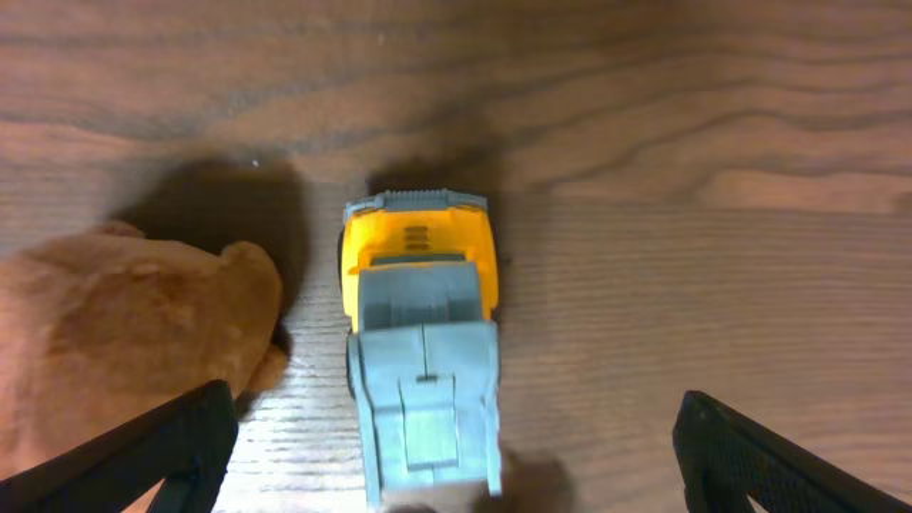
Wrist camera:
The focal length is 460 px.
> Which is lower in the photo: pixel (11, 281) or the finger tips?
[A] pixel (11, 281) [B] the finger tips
[B] the finger tips
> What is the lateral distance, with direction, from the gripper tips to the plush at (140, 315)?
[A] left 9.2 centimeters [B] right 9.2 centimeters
[A] left 9.2 centimeters
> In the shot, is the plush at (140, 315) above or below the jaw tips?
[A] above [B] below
[A] above
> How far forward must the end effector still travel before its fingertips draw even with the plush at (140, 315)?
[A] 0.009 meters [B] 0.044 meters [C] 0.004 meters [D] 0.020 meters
[B] 0.044 meters
